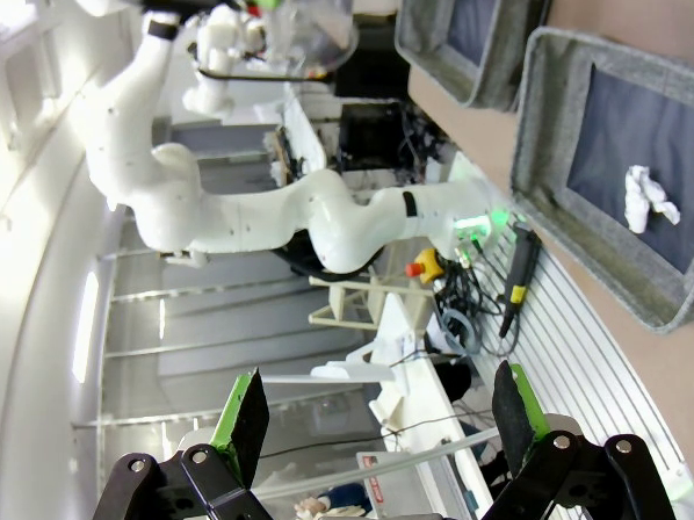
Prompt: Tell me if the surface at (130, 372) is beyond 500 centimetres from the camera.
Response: No.

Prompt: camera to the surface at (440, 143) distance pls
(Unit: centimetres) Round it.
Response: Around 253 centimetres.

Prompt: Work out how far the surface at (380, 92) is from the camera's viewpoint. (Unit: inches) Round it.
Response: Around 72 inches.

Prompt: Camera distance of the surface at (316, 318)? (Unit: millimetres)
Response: Its depth is about 2586 millimetres.

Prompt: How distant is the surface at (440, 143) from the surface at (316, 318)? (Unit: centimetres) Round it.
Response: Roughly 133 centimetres in a straight line.

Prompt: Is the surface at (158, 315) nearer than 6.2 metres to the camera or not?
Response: Yes.

